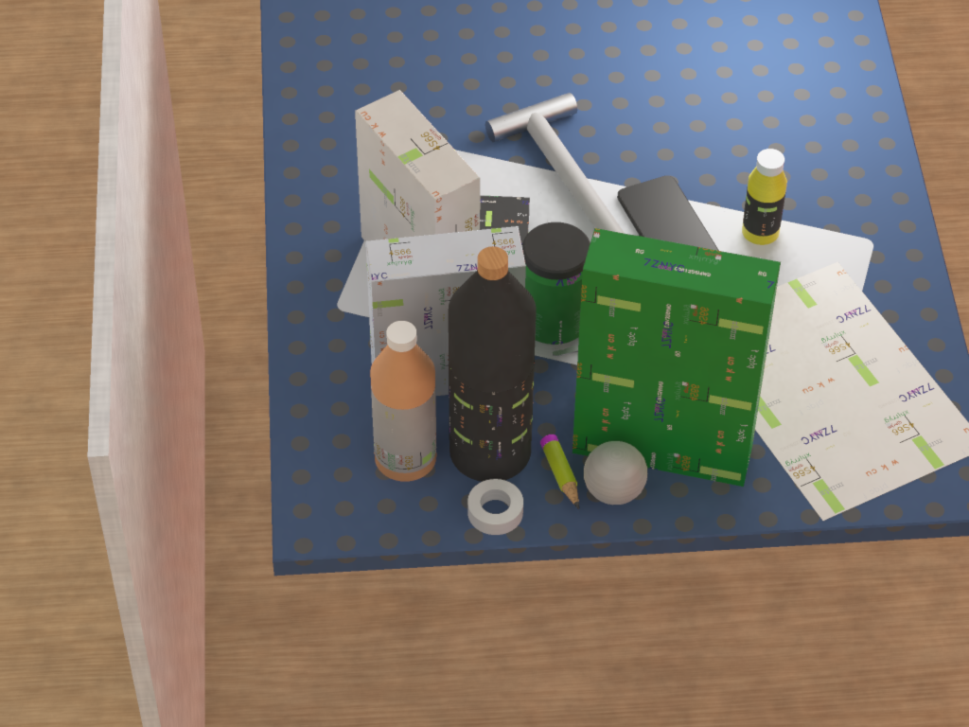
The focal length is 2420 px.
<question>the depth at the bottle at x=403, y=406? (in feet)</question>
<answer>8.1 feet.</answer>
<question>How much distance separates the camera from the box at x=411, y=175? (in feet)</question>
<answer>8.4 feet.</answer>
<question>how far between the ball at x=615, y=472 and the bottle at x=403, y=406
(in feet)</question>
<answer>0.8 feet.</answer>
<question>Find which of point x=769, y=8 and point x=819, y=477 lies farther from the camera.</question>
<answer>Point x=769, y=8.</answer>
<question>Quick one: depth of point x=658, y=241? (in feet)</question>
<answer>7.8 feet.</answer>
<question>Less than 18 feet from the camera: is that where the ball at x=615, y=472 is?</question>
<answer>Yes.</answer>
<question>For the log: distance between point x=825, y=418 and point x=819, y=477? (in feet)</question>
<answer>0.3 feet.</answer>
